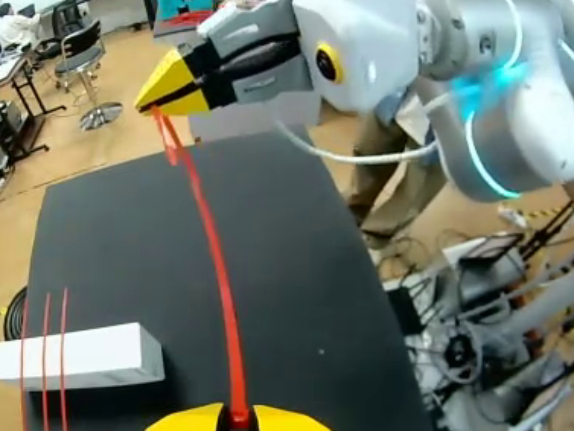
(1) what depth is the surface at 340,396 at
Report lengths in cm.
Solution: Maybe 43.3 centimeters.
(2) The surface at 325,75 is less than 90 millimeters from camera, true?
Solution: No.
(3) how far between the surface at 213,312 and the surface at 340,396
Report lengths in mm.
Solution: The distance is about 247 millimeters.
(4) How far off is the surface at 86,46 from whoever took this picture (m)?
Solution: 1.575 meters.
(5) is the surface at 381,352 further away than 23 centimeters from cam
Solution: Yes.
